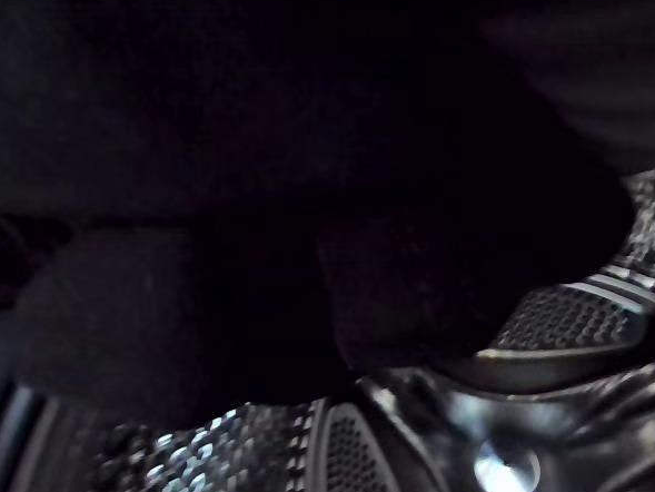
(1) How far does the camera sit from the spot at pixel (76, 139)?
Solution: Approx. 2.6 inches.
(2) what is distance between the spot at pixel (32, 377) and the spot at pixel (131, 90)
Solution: Approx. 2.8 inches.
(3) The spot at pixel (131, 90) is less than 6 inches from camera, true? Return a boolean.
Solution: True
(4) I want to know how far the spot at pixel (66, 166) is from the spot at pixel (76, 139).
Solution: Approx. 0.2 inches.
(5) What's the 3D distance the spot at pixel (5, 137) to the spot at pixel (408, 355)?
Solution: Approx. 3.6 inches.
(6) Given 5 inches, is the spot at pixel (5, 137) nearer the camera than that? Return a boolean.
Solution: True
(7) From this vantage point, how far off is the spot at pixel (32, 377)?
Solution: Approx. 3.1 inches.
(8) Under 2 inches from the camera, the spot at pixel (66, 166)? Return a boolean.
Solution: False
